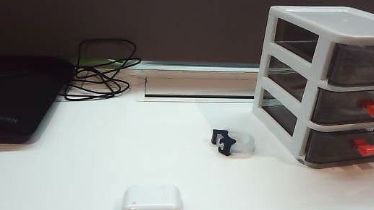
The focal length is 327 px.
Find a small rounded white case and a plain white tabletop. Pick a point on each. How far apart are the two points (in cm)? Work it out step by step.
Small rounded white case: at (153, 205), depth ≈ 30.3 cm
Plain white tabletop: at (41, 203), depth ≈ 32.5 cm
Gap in the image plane ≈ 11.4 cm
Depth gap = 32.5 - 30.3 = 2.2 cm
Distance = √(gap in the image plane² + depth gap²) = √(11.4² + 2.2²) = 11.6 cm
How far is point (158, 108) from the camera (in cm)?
52.4
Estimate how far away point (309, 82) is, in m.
0.379
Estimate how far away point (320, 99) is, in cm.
36.7
